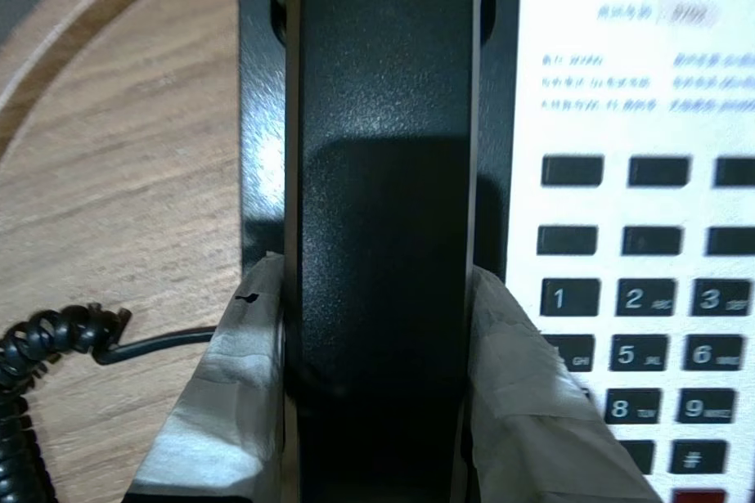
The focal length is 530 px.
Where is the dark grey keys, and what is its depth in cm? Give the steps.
Location: (646, 298)
Opposite edges: (617, 297), (674, 297)
Apparent size = 674 − 617 = 57 px
True size ≈ 1.5 cm
Depth = focal length × true size / apparent size = 530 × 1.5 / 57 = 13.9 cm
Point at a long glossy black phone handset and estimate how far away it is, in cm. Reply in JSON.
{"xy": [382, 204], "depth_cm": 11.1}
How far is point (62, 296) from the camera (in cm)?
18.0
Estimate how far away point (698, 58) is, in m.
0.129
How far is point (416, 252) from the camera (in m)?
0.111
